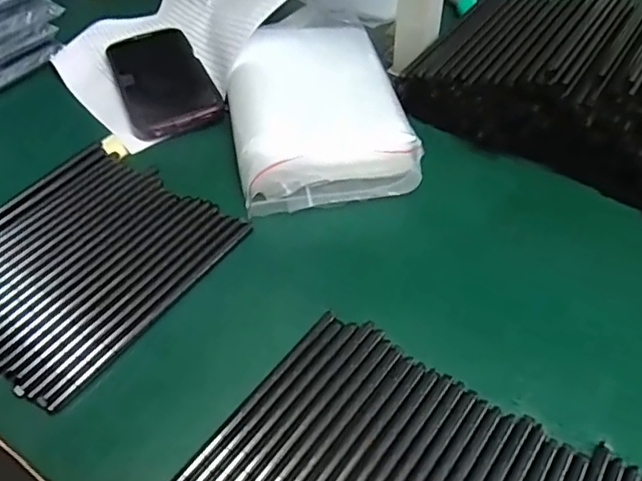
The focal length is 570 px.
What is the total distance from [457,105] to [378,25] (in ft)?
0.57

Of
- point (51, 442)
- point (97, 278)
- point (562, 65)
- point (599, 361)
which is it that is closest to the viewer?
point (51, 442)

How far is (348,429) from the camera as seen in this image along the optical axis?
1.026ft

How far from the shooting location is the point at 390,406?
320 mm

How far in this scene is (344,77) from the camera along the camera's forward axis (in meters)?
0.48

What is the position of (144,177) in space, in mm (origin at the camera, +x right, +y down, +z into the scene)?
(-142, -51, 459)

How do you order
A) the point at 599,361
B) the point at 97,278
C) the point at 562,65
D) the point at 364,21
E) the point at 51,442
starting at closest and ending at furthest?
1. the point at 51,442
2. the point at 599,361
3. the point at 97,278
4. the point at 562,65
5. the point at 364,21

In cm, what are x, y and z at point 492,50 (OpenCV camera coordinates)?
(14.6, -16.2, 48.5)

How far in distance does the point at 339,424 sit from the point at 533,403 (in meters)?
0.11

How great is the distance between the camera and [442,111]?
1.582 ft

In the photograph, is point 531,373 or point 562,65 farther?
point 562,65

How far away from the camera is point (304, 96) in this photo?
461 millimetres

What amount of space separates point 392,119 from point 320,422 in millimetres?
240

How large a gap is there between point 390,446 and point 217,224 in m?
0.20

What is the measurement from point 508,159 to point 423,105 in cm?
8.4

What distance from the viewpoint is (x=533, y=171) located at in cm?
46.5

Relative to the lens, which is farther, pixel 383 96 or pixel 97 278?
pixel 383 96

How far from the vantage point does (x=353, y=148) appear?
1.414ft

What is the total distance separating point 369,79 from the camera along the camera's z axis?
0.48 m

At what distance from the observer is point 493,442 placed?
0.31 meters

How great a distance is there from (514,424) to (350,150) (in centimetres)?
22.3

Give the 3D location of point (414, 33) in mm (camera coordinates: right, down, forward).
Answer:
(84, -186, 511)

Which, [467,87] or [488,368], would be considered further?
[467,87]
